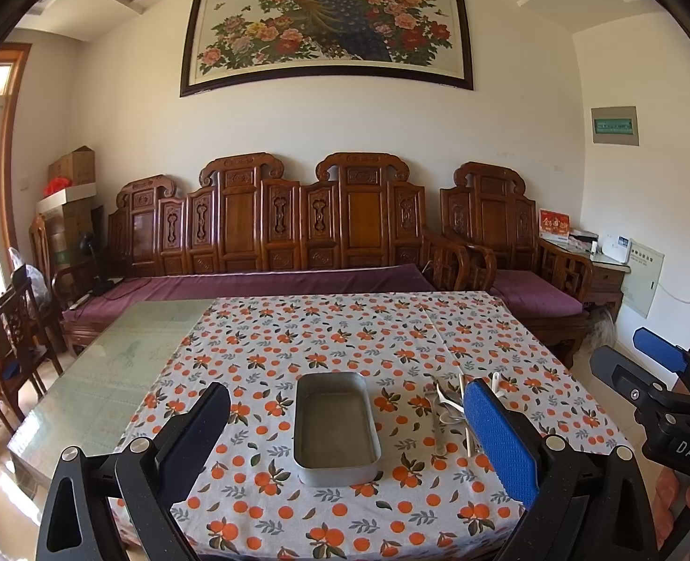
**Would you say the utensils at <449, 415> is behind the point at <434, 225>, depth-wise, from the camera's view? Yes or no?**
No

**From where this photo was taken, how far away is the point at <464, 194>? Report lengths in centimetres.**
157.4 centimetres

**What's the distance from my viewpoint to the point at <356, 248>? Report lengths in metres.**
1.595 metres

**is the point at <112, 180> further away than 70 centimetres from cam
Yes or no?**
Yes

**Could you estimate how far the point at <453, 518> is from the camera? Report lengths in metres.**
0.271 metres

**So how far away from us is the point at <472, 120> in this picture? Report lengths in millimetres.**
1475 millimetres

